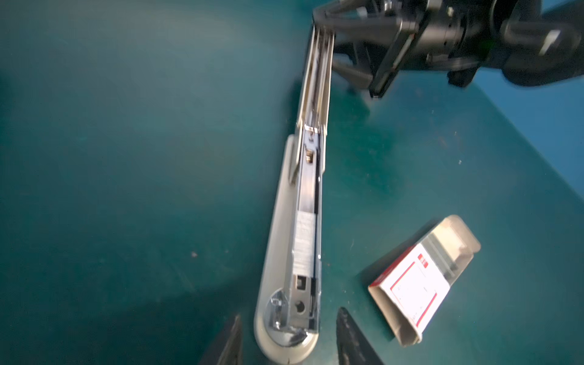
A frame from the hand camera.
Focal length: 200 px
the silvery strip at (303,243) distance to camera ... 11.4 centimeters
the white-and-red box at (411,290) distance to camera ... 14.2 centimeters
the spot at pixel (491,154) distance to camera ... 33.0 centimeters
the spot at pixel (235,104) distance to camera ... 17.9 centimeters
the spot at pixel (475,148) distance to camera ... 31.7 centimeters
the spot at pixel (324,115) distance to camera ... 16.5 centimeters
